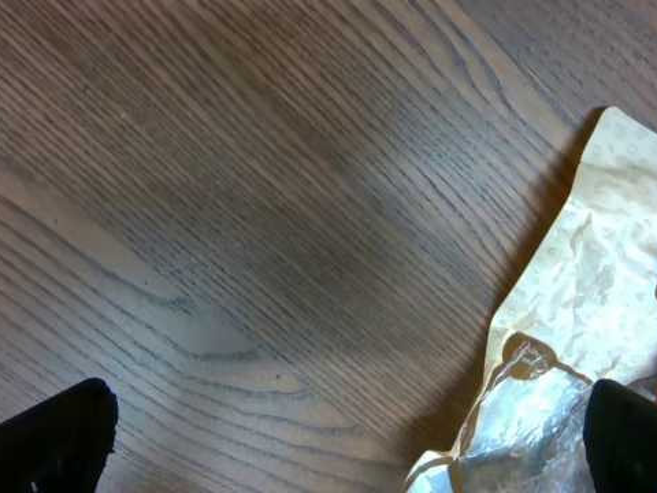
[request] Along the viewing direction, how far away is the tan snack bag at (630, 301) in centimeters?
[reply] about 17.0 centimetres
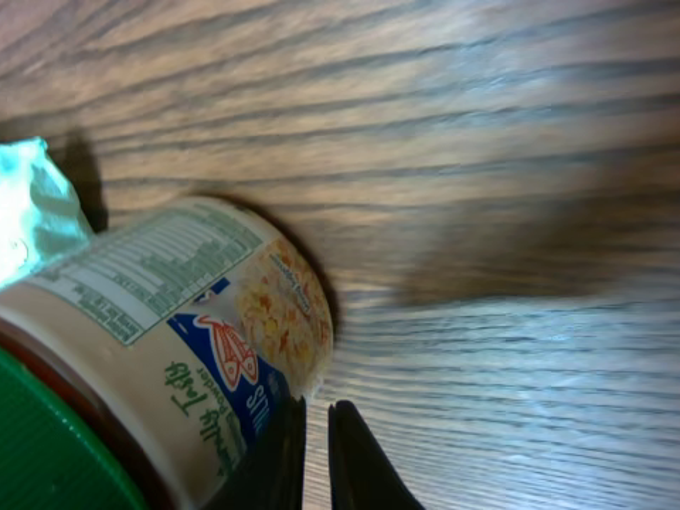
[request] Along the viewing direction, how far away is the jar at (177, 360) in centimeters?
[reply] about 7.9 centimetres
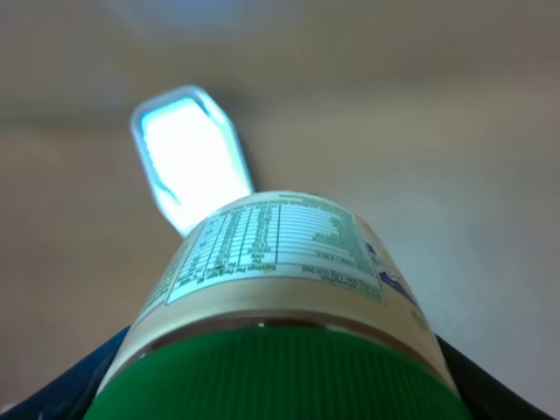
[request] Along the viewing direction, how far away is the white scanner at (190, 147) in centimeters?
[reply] about 38.1 centimetres
